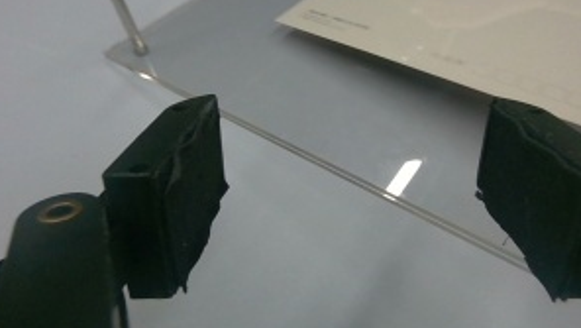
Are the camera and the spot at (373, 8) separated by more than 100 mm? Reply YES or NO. YES
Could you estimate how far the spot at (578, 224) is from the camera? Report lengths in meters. 0.071 m or so.
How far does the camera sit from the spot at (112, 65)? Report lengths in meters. Looks like 0.241 m.
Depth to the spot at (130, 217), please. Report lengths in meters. 0.076 m.
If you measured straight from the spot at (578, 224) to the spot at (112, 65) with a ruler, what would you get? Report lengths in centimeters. My estimate is 23.4 cm.
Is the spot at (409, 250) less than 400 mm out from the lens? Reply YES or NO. YES
